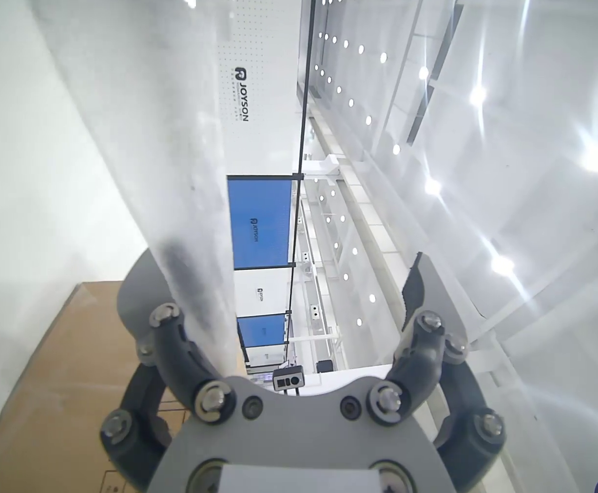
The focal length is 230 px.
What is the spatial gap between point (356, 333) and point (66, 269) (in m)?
6.455

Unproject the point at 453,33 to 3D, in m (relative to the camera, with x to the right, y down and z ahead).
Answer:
(2.652, -3.682, 3.619)

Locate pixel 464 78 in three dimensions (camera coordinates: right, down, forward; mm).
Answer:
(2814, -2878, 3677)

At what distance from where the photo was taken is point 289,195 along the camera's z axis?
2.504 metres

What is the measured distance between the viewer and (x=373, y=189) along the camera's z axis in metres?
6.327

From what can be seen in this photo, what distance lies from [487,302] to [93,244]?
202.61 inches

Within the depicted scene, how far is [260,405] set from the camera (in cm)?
6.3

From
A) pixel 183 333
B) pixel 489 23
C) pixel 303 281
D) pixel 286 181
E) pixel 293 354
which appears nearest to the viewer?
pixel 183 333

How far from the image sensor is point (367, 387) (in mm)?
64

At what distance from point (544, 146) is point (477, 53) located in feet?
6.186

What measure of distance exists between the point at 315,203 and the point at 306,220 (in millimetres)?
808

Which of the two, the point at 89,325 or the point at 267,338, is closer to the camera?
the point at 89,325

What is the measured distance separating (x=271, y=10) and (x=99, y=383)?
212.1cm

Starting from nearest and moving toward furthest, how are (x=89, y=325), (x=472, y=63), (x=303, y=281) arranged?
(x=89, y=325)
(x=472, y=63)
(x=303, y=281)

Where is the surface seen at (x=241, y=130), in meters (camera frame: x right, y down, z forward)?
(-0.501, -1.018, 2.016)

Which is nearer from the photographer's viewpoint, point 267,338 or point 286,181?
point 286,181

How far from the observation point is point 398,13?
4.456 metres

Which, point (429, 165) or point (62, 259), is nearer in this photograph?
point (62, 259)

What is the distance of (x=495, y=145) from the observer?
3431 mm

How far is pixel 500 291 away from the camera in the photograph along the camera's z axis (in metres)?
3.646

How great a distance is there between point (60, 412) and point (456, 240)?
536.2cm

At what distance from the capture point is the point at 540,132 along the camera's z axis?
2.758 m

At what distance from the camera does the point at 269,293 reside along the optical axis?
358.4cm
